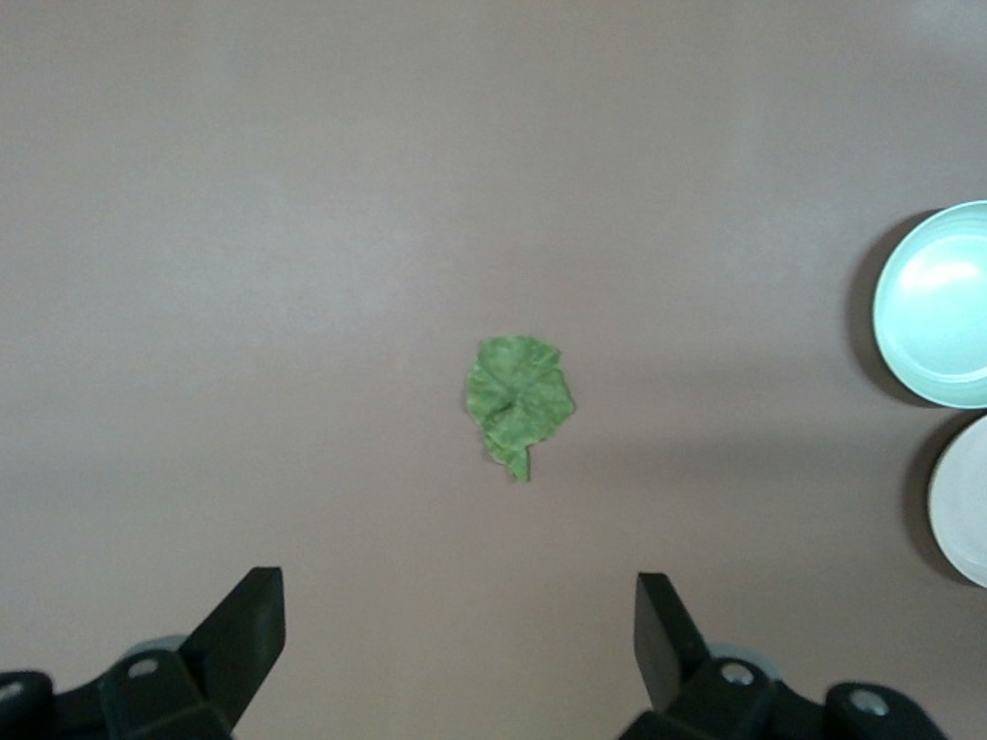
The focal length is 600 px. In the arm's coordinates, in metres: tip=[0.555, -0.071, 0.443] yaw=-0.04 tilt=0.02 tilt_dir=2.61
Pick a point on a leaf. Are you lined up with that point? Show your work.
Leaf: pixel (518, 400)
Spot straight below the gripper: (497, 403)
Error right in the picture: about 0.022 m
Error up in the picture: about 0.004 m
Picture right, in the arm's axes = (cos(yaw), sin(yaw)) = (cos(-0.04), sin(-0.04)) = (0.999, -0.040)
Picture up, in the arm's axes = (-sin(yaw), cos(yaw)) = (0.040, 0.999)
Move = error right * picture right + error up * picture up = 0.022 * (0.999, -0.040) + 0.004 * (0.040, 0.999) = (0.022, 0.003) m
New position = tip + move = (0.555, -0.071) + (0.022, 0.003) = (0.577, -0.068) m
Length of the move = sqrt(0.022^2 + 0.003^2) = 0.022 m
Lined up (within 0.02 m)? 0.022 >= 0.02, so no
